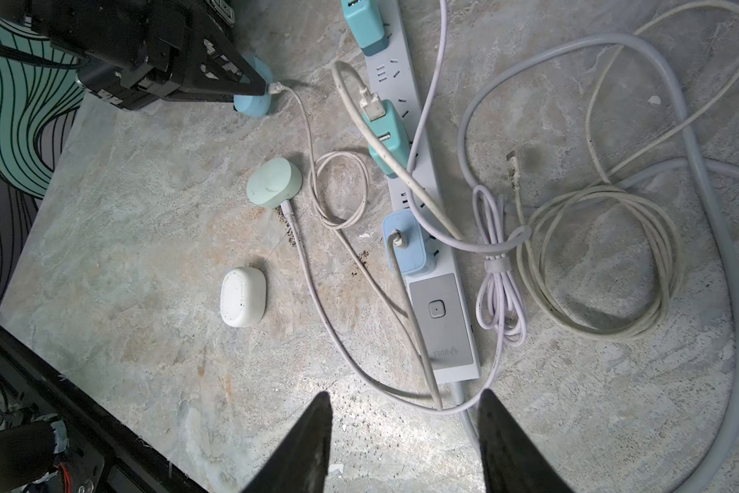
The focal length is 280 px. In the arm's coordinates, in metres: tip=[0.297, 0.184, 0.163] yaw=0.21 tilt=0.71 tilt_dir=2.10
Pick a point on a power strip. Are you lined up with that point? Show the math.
Power strip: at (433, 289)
Spot straight below the gripper: (443, 352)
Gap right in the image ≈ -0.006 m
Gap up in the image ≈ 0.044 m
Image right, in the arm's axes = (cos(yaw), sin(yaw)) = (cos(0.21), sin(0.21)) = (0.978, 0.208)
Image up, in the arm's axes = (-sin(yaw), cos(yaw)) = (-0.208, 0.978)
Move = gap right * image right + gap up * image up = -0.006 * (0.978, 0.208) + 0.044 * (-0.208, 0.978) = (-0.015, 0.042) m
Target = tip + move = (0.297, 0.184) + (-0.015, 0.042) = (0.282, 0.226) m
Distance to move = sqrt((-0.015)^2 + 0.042^2) = 0.045 m
Lined up (within 0.02 m)? 0.045 >= 0.02, so no
